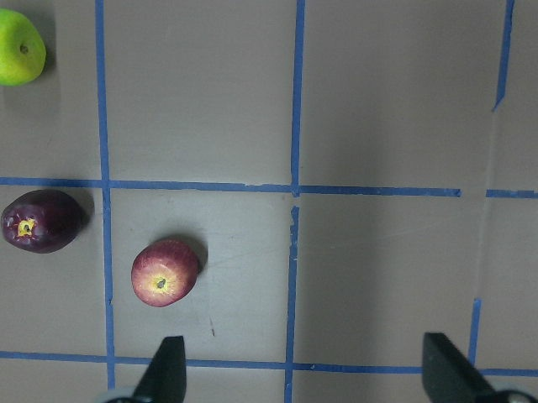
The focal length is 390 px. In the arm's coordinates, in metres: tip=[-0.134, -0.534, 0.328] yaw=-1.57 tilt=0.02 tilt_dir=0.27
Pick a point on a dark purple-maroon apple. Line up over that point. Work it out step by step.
Dark purple-maroon apple: at (42, 222)
Spot straight below the gripper: (284, 223)
Offset right in the picture ≈ -0.268 m
Offset up in the picture ≈ 0.016 m
Picture right, in the arm's axes = (cos(yaw), sin(yaw)) = (cos(-1.57), sin(-1.57)) = (0.001, -1.000)
Picture up, in the arm's axes = (-sin(yaw), cos(yaw)) = (1.000, 0.001)
Move = offset right × picture right + offset up × picture up = -0.268 × (0.001, -1.000) + 0.016 × (1.000, 0.001) = (0.016, 0.268) m
Target = tip + move = (-0.134, -0.534) + (0.016, 0.268) = (-0.118, -0.266) m
Distance to move = √(0.016² + 0.268²) = 0.268 m
Lined up before moving (within 0.02 m)? 0.268 ≥ 0.02, so no
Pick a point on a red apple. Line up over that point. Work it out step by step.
Red apple: at (165, 268)
Spot straight below the gripper: (284, 223)
Offset right in the picture ≈ -0.138 m
Offset up in the picture ≈ -0.041 m
Picture right, in the arm's axes = (cos(yaw), sin(yaw)) = (cos(-1.57), sin(-1.57)) = (0.001, -1.000)
Picture up, in the arm's axes = (-sin(yaw), cos(yaw)) = (1.000, 0.001)
Move = offset right × picture right + offset up × picture up = -0.138 × (0.001, -1.000) + (-0.041) × (1.000, 0.001) = (-0.041, 0.138) m
Target = tip + move = (-0.134, -0.534) + (-0.041, 0.138) = (-0.175, -0.396) m
Distance to move = √((-0.041)² + 0.138²) = 0.144 m
Lined up before moving (within 0.02 m)? 0.144 ≥ 0.02, so no
